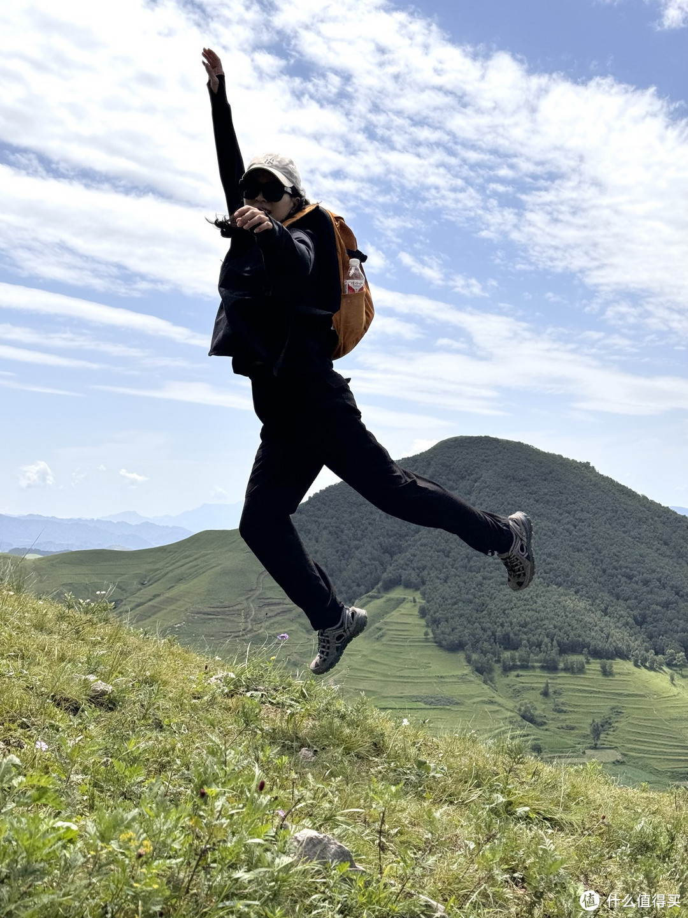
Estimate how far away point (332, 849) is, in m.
2.49
